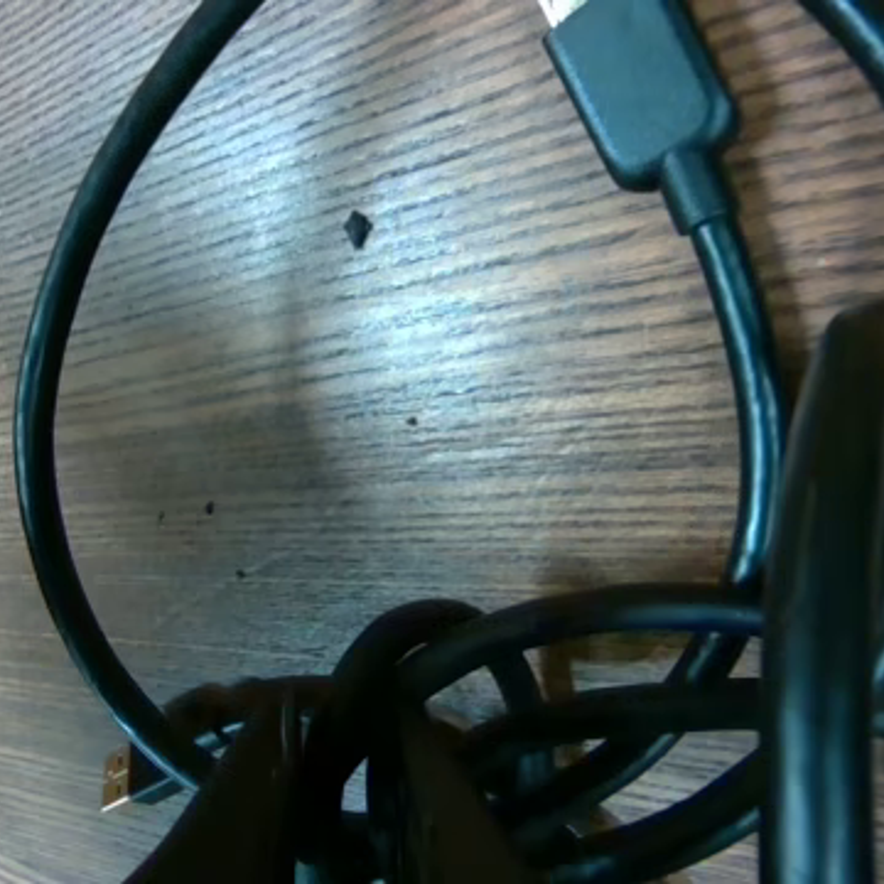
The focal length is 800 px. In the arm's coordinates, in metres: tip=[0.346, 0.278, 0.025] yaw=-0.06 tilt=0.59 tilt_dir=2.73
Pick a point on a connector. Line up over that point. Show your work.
Connector: pixel (629, 52)
Where the gripper would land: (344, 732)
Offset right in the picture ≈ 0.020 m
Offset up in the picture ≈ 0.077 m
Picture right, in the arm's axes = (cos(yaw), sin(yaw)) = (cos(-0.06), sin(-0.06)) = (0.998, -0.060)
Picture up, in the arm's axes = (-sin(yaw), cos(yaw)) = (0.060, 0.998)
Move = offset right × picture right + offset up × picture up = 0.020 × (0.998, -0.060) + 0.077 × (0.060, 0.998) = (0.025, 0.076) m
Goal = tip + move = (0.346, 0.278) + (0.025, 0.076) = (0.371, 0.354) m
Distance to move = √(0.025² + 0.076²) = 0.080 m
Lined up already (within 0.02 m)? 0.080 ≥ 0.02, so no
